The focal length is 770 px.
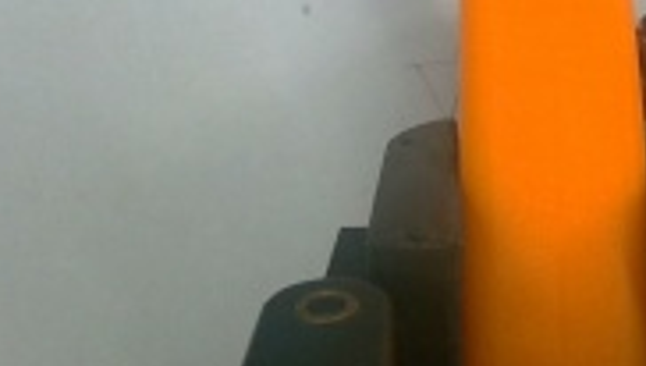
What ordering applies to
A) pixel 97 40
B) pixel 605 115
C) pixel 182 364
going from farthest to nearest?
1. pixel 97 40
2. pixel 182 364
3. pixel 605 115

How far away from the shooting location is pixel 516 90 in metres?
0.082

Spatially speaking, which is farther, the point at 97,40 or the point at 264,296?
the point at 97,40

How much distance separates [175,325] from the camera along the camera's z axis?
6.52 inches

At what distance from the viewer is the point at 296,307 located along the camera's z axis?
0.075m

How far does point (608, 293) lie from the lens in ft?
0.256

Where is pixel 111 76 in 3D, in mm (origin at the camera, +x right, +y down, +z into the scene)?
(-45, -23, 184)

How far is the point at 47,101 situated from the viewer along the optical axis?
0.185 meters

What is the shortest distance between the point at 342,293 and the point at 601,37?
3.9 centimetres

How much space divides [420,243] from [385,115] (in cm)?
9.7

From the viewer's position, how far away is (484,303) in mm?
81

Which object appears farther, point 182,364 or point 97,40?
point 97,40

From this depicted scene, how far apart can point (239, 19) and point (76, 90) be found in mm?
39

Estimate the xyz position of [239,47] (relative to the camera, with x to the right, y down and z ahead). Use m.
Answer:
(-0.018, -0.030, 0.181)

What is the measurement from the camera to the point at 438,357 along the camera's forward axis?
7.6 cm

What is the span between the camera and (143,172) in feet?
0.578

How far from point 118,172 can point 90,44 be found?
0.031 meters

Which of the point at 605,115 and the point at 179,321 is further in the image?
the point at 179,321

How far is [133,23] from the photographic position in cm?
18.7

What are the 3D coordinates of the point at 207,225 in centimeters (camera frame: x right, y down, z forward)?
(-2.3, 0.9, 17.0)

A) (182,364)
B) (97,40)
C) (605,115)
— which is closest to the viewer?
(605,115)

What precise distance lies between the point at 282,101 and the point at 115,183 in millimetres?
39
